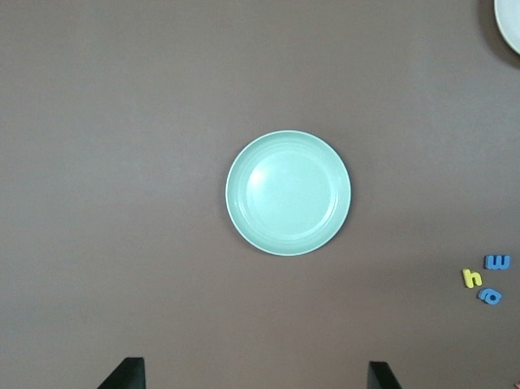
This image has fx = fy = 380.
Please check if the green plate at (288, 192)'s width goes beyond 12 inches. No
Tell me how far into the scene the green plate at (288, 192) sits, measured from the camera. ~24.6 inches
